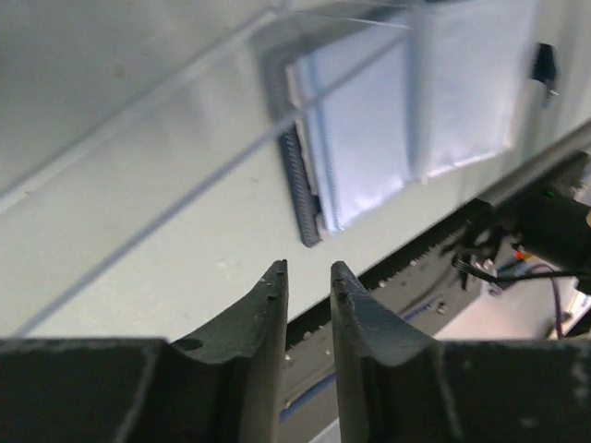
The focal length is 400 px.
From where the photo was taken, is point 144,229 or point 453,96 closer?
point 144,229

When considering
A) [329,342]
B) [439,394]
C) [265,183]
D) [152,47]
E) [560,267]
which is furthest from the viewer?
[560,267]

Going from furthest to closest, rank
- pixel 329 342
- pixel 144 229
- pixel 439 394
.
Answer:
pixel 329 342
pixel 144 229
pixel 439 394

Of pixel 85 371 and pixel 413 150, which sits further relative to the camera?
pixel 413 150

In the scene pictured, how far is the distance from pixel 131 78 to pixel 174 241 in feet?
0.22

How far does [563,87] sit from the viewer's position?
12.71 inches

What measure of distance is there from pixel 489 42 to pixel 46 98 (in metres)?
0.19

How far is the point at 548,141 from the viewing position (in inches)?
13.82

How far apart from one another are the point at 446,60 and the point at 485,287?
288mm

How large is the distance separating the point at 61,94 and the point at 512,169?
0.33 metres

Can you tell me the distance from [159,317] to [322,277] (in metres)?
0.10

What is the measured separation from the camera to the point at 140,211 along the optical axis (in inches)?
6.10

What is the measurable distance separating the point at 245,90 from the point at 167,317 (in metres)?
0.11

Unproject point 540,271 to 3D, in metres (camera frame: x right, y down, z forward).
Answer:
(0.237, 0.049, 0.371)

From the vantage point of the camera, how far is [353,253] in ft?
0.81

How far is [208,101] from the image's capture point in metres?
0.15

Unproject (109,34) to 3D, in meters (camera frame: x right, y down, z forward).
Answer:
(-0.057, -0.057, 0.123)

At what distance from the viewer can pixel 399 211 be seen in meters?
0.26

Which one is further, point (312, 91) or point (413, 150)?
point (413, 150)

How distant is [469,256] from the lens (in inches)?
13.16

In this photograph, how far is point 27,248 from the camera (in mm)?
137

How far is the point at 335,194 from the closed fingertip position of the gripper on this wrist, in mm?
63

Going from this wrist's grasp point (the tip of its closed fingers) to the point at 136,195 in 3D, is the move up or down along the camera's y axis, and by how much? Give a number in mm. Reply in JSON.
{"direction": "up", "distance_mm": 29}

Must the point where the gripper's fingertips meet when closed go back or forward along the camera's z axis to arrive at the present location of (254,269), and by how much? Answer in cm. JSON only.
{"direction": "forward", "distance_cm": 5.5}

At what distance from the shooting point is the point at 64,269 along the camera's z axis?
0.484ft

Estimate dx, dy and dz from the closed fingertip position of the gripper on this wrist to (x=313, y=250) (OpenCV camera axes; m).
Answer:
(0.005, -0.003, 0.077)

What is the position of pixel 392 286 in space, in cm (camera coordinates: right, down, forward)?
(7.3, 4.8, 29.2)
